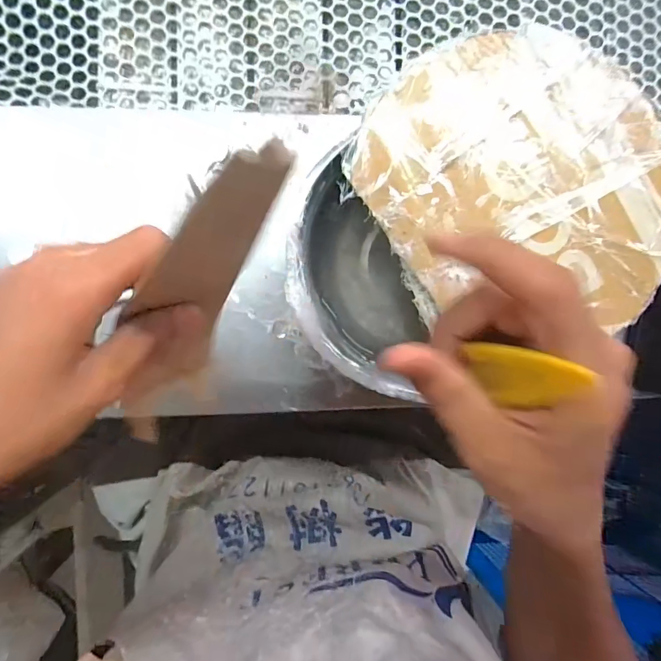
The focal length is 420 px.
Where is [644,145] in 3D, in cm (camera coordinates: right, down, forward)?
(21.7, -12.8, 29.6)

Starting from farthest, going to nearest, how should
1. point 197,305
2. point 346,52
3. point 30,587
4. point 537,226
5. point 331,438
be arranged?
1. point 30,587
2. point 331,438
3. point 346,52
4. point 537,226
5. point 197,305

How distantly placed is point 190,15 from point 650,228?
405 millimetres

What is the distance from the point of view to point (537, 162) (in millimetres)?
294

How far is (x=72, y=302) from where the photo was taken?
0.560 feet

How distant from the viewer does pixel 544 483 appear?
171 mm

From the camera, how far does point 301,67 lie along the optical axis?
37.4 centimetres

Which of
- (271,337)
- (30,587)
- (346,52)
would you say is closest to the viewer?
(271,337)

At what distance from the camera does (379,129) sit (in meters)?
0.283

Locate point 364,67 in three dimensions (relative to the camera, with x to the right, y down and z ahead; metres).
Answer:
(0.030, -0.237, 0.379)

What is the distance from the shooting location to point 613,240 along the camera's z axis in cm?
29.5

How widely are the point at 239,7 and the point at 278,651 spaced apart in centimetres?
48.7

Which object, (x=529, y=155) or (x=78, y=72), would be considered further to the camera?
(x=78, y=72)

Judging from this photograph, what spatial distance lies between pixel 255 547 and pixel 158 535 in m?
0.101

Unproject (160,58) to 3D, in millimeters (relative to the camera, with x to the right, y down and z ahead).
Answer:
(-148, -237, 364)

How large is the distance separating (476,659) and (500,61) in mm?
383

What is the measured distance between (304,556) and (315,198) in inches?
11.98

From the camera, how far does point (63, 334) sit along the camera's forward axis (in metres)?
0.169

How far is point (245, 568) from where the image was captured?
0.363 meters

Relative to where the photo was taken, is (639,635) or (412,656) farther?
(639,635)

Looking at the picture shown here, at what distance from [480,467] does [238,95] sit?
0.356m

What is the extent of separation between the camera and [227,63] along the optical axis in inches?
14.54

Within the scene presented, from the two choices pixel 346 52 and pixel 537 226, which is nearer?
pixel 537 226
